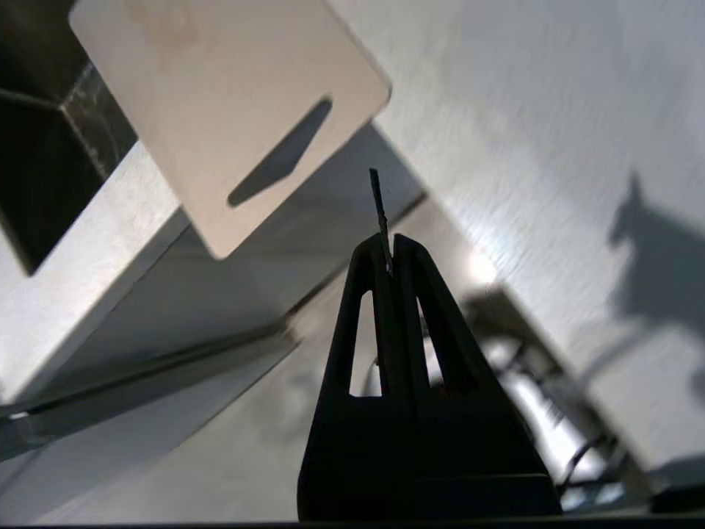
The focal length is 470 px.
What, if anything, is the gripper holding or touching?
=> The gripper is holding a thin, dark, stick-like object between its fingertips.
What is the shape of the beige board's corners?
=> Rounded
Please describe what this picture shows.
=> A black gripper points down past the edge of a pale counter, on which a beige board with a slot overhangs near a dark recess, with a grey cabinet-like front and a light floor below and a shadow cast at the right.
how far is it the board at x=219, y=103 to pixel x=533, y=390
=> 0.793 metres
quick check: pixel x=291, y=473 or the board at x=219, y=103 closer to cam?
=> The board at x=219, y=103
